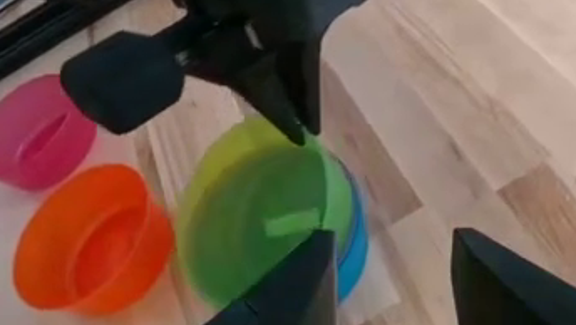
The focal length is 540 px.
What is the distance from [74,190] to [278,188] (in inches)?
7.73

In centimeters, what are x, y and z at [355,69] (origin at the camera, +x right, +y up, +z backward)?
(5.9, 7.9, -45.9)

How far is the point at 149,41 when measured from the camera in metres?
0.26

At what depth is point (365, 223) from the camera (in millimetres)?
373

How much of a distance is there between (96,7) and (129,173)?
332 millimetres

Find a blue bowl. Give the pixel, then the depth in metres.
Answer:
[349, 258], 0.328 metres

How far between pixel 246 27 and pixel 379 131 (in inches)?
6.89

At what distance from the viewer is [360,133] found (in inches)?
16.47

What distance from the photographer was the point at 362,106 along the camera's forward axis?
0.43 m

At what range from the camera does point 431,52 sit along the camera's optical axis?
43.4cm

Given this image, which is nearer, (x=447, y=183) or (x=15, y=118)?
(x=447, y=183)

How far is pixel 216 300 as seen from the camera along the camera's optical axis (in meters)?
0.33

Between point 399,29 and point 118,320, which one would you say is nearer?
point 118,320

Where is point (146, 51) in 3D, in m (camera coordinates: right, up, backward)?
(-0.062, 0.050, -0.251)

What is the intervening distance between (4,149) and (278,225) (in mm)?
359

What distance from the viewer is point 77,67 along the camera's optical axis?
24.8 cm

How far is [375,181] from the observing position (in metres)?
0.39

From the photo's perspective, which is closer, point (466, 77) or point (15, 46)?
point (466, 77)
